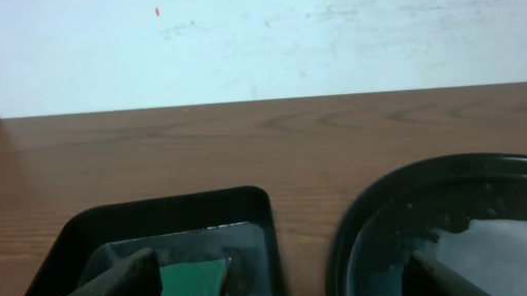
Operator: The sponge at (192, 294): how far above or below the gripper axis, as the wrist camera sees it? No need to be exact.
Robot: Target offset 13 cm down.
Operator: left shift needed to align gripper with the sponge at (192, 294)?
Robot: yes
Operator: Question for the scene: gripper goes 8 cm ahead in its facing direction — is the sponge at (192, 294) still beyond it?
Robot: yes
